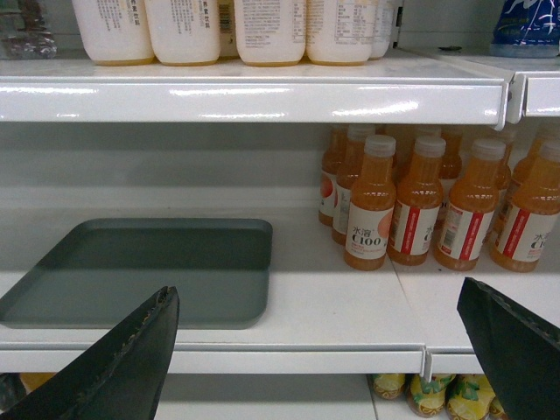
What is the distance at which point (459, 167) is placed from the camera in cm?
51.2

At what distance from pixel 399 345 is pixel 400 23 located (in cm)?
48.3

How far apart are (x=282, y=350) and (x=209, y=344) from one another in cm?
8.5

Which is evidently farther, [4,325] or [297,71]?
[4,325]

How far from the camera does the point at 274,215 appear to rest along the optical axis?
668mm

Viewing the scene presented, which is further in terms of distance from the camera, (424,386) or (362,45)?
(424,386)

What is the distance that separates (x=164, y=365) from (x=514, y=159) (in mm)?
647

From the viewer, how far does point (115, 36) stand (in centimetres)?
31.5

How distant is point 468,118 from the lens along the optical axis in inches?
10.59

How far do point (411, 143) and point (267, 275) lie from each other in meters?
0.285

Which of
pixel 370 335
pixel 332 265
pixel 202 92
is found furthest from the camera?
pixel 332 265

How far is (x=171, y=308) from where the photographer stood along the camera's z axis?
9.8 cm

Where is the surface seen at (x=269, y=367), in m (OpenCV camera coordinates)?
(-0.020, 0.173, 0.401)

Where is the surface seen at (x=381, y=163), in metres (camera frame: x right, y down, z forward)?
(0.125, -0.071, 0.460)

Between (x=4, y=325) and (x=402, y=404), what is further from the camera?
(x=402, y=404)

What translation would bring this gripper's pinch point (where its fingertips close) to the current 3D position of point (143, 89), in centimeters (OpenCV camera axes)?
(-11.7, -11.9, 16.2)

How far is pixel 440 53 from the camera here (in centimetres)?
47.8

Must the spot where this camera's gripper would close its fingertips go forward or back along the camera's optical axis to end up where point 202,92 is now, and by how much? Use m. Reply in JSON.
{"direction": "forward", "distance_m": 0.162}

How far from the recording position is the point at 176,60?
12.72 inches

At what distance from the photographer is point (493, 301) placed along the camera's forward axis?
0.291 feet

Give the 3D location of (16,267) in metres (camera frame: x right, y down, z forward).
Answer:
(-0.414, 0.077, 0.532)

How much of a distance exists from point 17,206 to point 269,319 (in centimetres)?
59.1

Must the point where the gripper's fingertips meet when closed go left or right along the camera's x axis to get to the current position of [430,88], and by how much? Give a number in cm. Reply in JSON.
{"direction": "right", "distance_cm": 10.0}

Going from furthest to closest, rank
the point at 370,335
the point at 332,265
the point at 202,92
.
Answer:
the point at 332,265 > the point at 370,335 > the point at 202,92

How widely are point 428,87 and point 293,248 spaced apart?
1.180 feet

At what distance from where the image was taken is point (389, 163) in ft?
1.518

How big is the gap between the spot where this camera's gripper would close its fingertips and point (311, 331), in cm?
34.2
